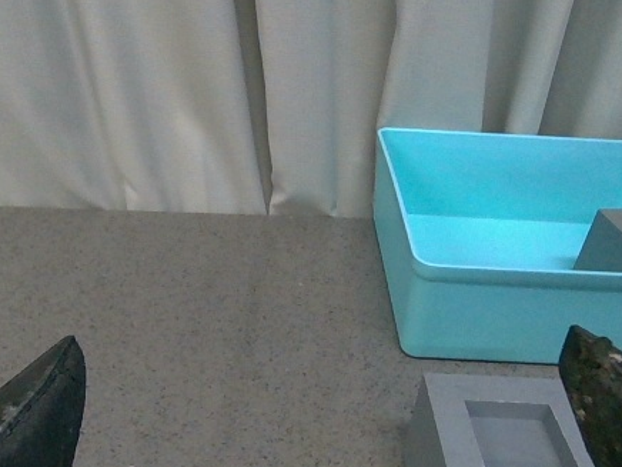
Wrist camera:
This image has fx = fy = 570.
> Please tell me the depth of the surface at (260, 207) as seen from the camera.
The z-distance from the camera to the surface at (260, 207) is 25.1 inches.
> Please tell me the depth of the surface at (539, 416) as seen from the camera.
The z-distance from the camera to the surface at (539, 416) is 13.6 inches.
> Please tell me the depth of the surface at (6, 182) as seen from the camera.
The z-distance from the camera to the surface at (6, 182) is 23.9 inches.
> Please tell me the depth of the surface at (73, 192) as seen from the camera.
The z-distance from the camera to the surface at (73, 192) is 24.2 inches.
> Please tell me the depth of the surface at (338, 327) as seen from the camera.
The z-distance from the camera to the surface at (338, 327) is 19.6 inches.
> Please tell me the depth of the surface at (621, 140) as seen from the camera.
The z-distance from the camera to the surface at (621, 140) is 24.9 inches.
